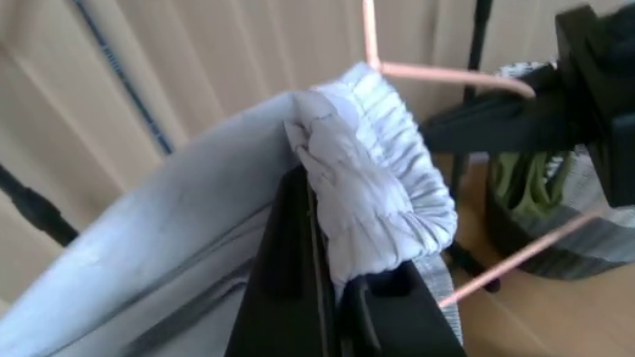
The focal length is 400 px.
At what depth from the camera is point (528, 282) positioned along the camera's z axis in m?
1.179

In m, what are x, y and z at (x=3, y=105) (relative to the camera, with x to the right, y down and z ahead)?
(-0.463, -0.108, 0.556)

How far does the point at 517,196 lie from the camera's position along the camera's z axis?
90.2 cm

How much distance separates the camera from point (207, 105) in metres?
0.767

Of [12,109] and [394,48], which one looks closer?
[12,109]

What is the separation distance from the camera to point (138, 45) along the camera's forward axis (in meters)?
0.580

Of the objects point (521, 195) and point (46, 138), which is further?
point (521, 195)

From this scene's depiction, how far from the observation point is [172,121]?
0.685 meters

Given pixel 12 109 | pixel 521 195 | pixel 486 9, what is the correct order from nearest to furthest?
pixel 12 109 < pixel 486 9 < pixel 521 195

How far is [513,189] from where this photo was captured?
904 mm

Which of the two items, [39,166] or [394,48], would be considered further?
[394,48]

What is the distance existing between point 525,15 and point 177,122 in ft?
3.019

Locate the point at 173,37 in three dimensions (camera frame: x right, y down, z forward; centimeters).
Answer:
(-24.2, -23.7, 65.8)

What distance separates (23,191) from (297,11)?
54.0 centimetres

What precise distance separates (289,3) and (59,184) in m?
0.520

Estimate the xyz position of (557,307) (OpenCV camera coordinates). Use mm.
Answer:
(663, 359, 1126)

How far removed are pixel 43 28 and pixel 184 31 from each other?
21.4cm

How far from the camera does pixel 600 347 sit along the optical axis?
105.3 cm

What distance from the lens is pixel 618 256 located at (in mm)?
999

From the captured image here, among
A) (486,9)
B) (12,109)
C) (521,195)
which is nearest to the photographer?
(12,109)

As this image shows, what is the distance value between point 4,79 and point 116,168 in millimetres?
232

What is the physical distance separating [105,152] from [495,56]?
3.226ft

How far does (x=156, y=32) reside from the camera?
2.051 feet
